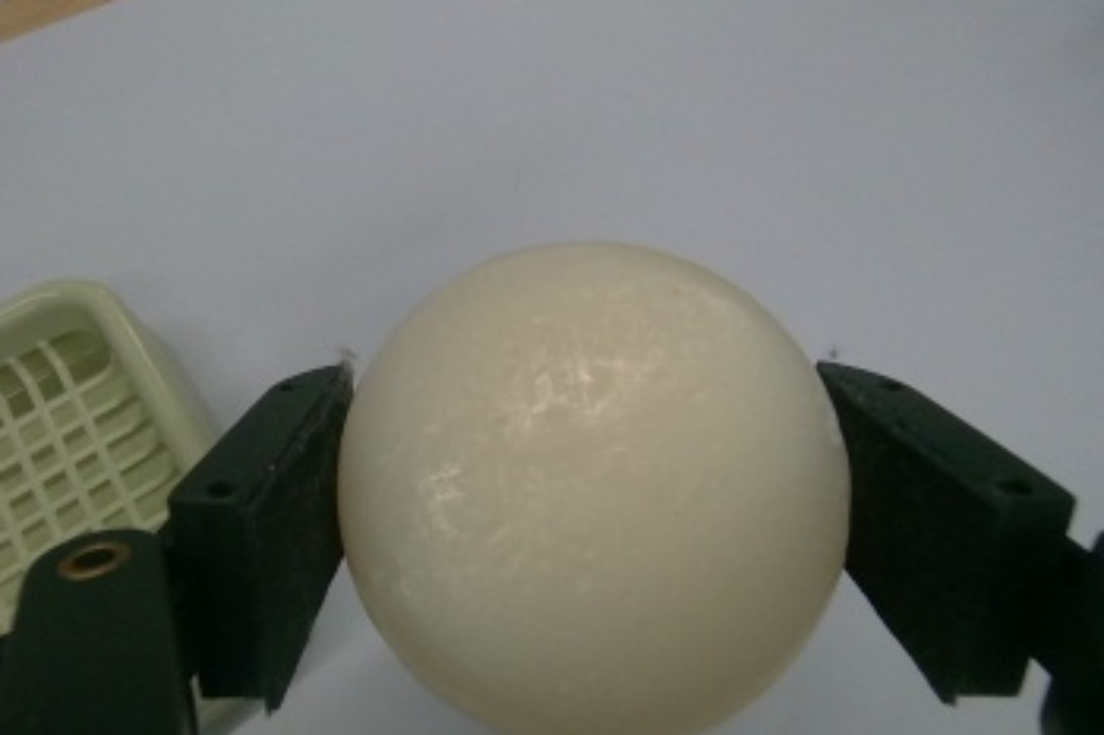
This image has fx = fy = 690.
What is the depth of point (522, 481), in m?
0.073
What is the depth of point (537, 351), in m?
0.078
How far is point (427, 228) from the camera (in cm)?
23.9
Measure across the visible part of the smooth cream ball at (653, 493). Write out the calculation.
Real span ≈ 5.9 cm
Edges: (342, 493), (846, 493)
Apparent span = 846 − 342 = 504 px
